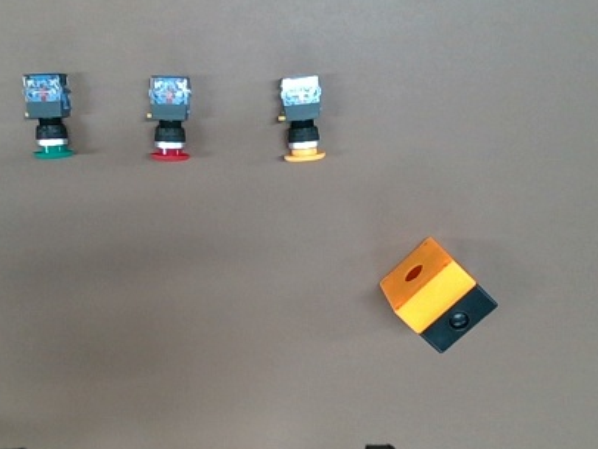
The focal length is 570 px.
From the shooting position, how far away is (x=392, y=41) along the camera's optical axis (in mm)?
547

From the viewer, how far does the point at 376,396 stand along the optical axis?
656 millimetres

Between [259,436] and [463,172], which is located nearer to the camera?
[463,172]

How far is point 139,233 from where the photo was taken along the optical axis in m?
0.578

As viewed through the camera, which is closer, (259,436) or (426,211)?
(426,211)

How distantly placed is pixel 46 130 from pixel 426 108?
1.185 ft

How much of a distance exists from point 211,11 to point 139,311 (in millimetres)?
315

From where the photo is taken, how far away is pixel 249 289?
1.989 ft

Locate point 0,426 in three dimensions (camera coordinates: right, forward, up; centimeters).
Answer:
(-35.3, 62.9, -24.0)

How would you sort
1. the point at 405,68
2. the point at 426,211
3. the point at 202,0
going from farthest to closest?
the point at 426,211
the point at 405,68
the point at 202,0

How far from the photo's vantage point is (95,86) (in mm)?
534

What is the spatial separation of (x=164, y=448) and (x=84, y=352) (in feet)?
0.506

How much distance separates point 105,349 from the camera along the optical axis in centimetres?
61.2

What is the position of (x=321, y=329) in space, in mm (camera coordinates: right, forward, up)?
(24, 626, -115)

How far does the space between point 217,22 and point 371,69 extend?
0.151 m

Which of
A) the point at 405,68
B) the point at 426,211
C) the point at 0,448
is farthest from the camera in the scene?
the point at 0,448

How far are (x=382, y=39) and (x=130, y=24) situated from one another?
23.4 centimetres

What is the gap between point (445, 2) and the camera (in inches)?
21.31

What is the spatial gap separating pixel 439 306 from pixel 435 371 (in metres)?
0.142

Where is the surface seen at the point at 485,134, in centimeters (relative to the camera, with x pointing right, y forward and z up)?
(17.8, 57.9, 8.6)

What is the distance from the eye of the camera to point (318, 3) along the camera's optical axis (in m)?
0.531

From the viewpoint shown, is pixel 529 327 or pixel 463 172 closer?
pixel 463 172

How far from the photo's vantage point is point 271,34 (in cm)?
53.5
